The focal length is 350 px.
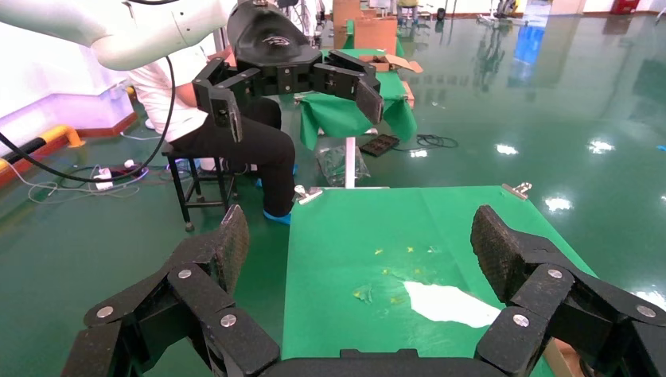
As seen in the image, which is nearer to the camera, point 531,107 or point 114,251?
point 114,251

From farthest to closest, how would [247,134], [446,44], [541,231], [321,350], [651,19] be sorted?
[651,19], [446,44], [247,134], [541,231], [321,350]

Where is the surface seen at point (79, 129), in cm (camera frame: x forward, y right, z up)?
(260.3, -190.0, 44.5)

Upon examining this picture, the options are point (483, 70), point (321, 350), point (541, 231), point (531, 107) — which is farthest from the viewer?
point (483, 70)

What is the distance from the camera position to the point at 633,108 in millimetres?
2790

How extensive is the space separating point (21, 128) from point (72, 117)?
0.362 metres

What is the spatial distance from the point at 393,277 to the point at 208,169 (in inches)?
63.91

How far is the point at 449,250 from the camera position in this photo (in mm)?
709

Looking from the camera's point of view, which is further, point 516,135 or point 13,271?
point 516,135

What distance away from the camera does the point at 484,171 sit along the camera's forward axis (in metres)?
2.041

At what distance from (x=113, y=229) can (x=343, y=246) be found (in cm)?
159.6

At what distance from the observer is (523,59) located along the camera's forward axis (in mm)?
3802

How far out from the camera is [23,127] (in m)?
2.243

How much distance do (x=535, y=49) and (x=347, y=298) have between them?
4546 mm

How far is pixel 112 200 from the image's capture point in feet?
6.624

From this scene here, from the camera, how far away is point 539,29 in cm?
481.7

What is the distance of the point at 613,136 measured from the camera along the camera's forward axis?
2.385m

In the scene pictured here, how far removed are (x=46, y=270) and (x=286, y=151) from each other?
1.272m

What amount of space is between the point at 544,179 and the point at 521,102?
47.44 inches

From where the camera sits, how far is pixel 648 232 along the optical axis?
1.591 m

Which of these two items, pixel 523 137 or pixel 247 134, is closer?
pixel 247 134

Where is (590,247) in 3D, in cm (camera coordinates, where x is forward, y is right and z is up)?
(151.5, 114.2, -26.4)

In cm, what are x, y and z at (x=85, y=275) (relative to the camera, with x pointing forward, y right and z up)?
(154.5, -110.9, -39.1)
